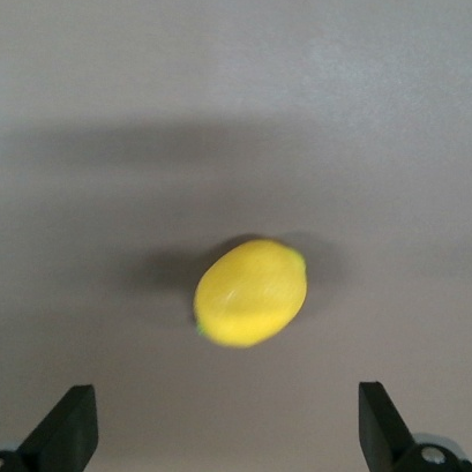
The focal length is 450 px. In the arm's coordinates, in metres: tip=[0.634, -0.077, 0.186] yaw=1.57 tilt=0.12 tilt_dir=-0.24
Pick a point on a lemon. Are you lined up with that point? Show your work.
Lemon: pixel (251, 293)
Going straight down, the gripper lands at: (244, 273)
Offset right in the picture ≈ 0.004 m
Offset up in the picture ≈ -0.012 m
Picture right, in the arm's axes = (cos(yaw), sin(yaw)) = (cos(1.57), sin(1.57)) = (0.001, 1.000)
Picture up, in the arm's axes = (-sin(yaw), cos(yaw)) = (-1.000, 0.001)
Move = offset right · picture right + offset up · picture up = 0.004 · (0.001, 1.000) + (-0.012) · (-1.000, 0.001) = (0.012, 0.004) m
New position = tip + move = (0.634, -0.077) + (0.012, 0.004) = (0.646, -0.073) m
Length of the move = √(0.012² + 0.004²) = 0.013 m
Lined up (within 0.02 m)? 0.013 < 0.02, so yes
